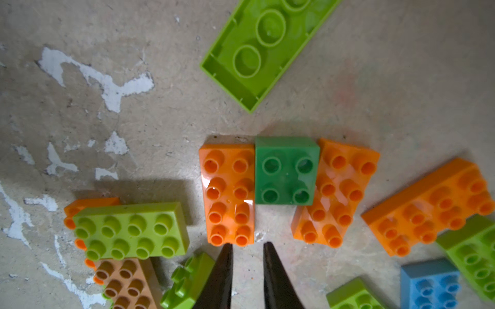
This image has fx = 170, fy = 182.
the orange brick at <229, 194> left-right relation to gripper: left
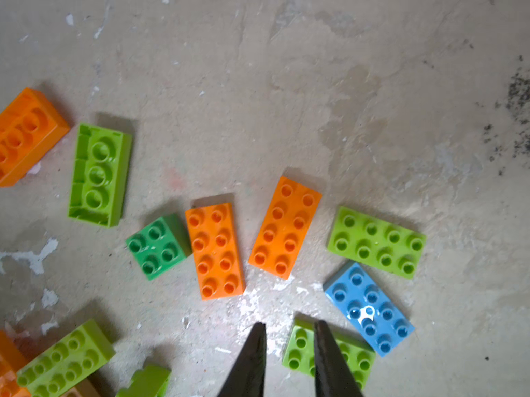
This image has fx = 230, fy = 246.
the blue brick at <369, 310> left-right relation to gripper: right
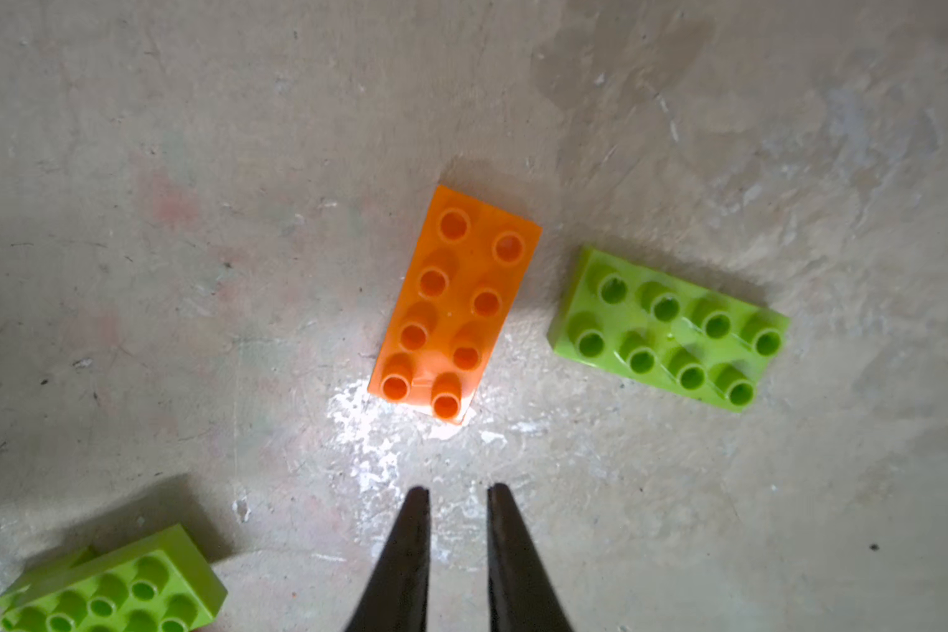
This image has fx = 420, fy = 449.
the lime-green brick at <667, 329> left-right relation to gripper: right
